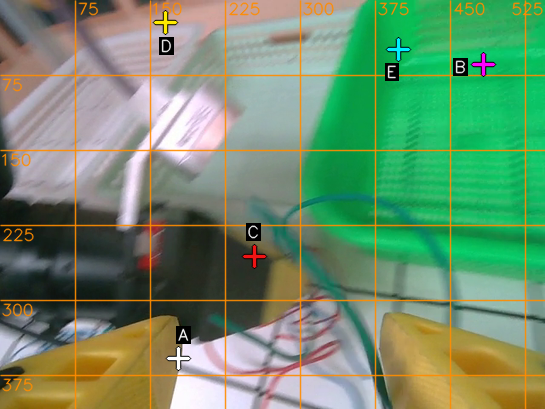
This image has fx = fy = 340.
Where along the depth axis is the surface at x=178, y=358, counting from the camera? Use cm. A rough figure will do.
9

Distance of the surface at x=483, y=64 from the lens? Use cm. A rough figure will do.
42

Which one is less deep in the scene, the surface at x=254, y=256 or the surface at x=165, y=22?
surface at x=254, y=256

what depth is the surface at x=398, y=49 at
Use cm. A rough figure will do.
45

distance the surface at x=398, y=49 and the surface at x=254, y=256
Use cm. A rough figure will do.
40

